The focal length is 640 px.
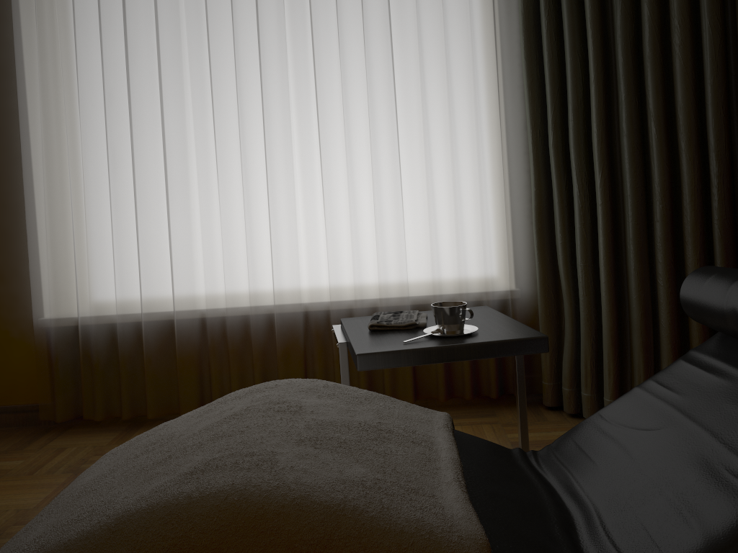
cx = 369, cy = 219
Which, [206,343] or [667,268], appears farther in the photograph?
[206,343]

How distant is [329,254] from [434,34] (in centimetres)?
102

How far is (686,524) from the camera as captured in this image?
93 centimetres

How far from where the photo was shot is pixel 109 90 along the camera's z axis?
106 inches

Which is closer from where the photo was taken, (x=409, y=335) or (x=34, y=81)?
(x=409, y=335)

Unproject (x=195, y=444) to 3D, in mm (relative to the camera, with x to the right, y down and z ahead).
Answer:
(-298, 387, 1093)

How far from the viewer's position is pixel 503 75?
2.63 m

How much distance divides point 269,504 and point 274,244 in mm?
1844

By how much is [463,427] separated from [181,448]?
1582 millimetres

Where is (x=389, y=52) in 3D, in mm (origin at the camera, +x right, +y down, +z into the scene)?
(85, -693, 2639)

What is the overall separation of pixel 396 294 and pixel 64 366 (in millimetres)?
1453

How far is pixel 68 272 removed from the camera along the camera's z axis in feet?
9.00

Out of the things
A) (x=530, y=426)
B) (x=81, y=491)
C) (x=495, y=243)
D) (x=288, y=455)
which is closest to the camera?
(x=288, y=455)

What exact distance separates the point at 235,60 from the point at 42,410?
5.63 feet

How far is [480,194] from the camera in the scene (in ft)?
8.67

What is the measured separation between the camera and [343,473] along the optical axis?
963 millimetres

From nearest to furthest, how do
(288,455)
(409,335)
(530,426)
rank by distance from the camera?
(288,455) < (409,335) < (530,426)

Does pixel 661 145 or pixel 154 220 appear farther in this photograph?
pixel 154 220

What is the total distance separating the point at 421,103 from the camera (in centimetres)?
264

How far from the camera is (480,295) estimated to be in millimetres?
2690

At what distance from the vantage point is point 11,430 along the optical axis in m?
2.78

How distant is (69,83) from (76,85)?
0.10ft

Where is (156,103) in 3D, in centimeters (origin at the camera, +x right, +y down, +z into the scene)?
(-91, -49, 271)
